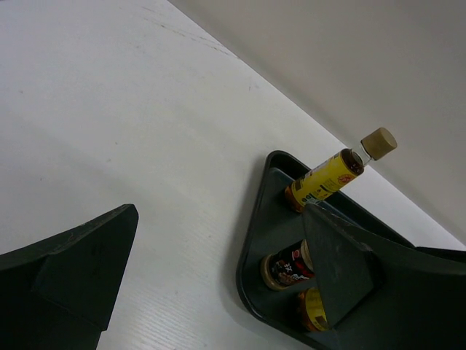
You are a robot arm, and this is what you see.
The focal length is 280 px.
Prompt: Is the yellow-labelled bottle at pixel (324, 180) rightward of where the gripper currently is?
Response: Yes

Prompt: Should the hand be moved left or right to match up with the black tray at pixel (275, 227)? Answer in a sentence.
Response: To center on the black tray at pixel (275, 227), the arm must translate right.

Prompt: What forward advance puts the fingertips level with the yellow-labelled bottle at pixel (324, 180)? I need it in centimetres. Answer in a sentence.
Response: Looking down the gripper's axis, the fingertips are behind the yellow-labelled bottle at pixel (324, 180) by 14.0 centimetres.

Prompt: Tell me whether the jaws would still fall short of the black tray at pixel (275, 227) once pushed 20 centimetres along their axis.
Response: No

